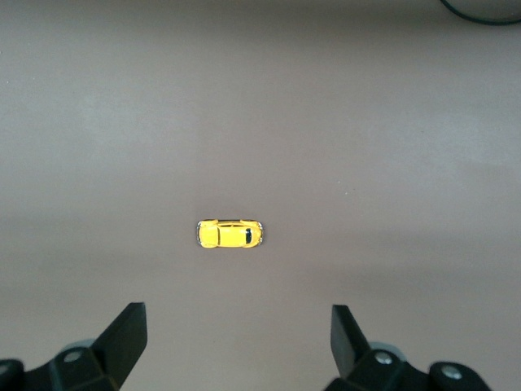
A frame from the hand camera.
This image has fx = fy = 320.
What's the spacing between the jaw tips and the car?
The distance from the fingertips to the car is 355 millimetres.

